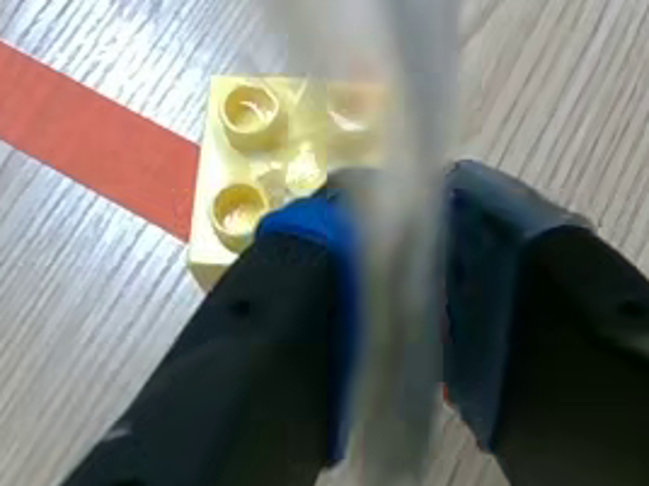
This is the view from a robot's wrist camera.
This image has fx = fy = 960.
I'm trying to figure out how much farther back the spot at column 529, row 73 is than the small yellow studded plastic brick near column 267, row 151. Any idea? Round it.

0.04 metres

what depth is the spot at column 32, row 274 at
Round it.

0.21 metres

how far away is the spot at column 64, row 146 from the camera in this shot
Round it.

0.22 metres

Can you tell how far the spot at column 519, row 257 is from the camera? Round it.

0.11 metres

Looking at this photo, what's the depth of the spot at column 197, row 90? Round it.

0.22 metres

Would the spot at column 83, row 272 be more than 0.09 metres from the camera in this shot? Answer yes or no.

Yes

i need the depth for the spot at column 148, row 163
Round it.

0.21 metres

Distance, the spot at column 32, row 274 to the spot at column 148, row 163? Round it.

0.04 metres

